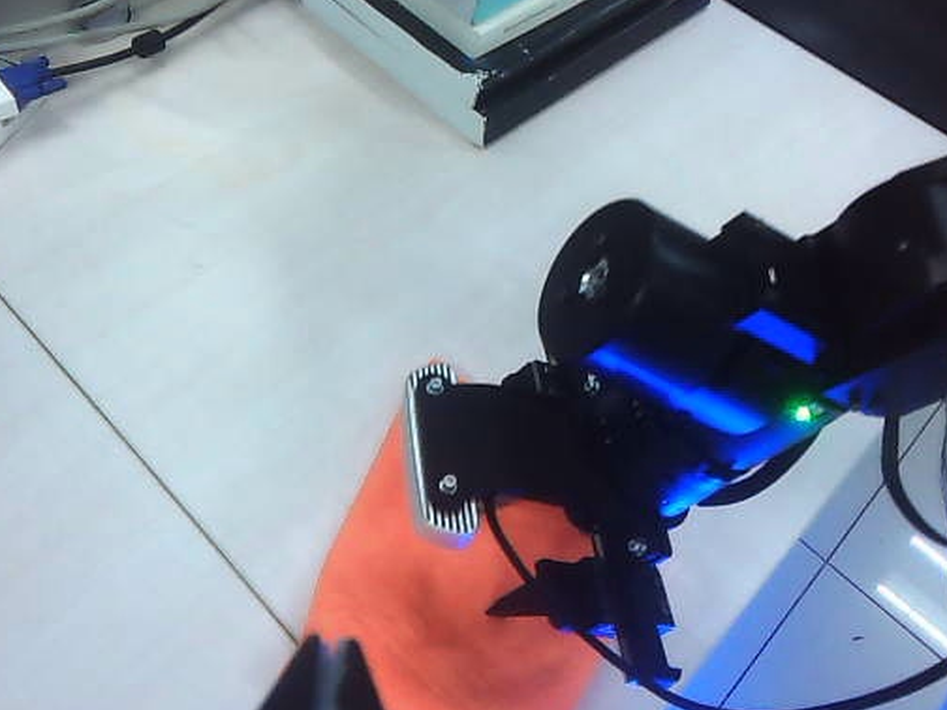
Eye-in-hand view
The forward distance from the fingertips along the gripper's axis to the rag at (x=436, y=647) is 22 cm.
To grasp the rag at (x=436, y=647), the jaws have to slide right.
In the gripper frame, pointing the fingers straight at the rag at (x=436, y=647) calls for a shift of 2 cm to the right and 26 cm down.
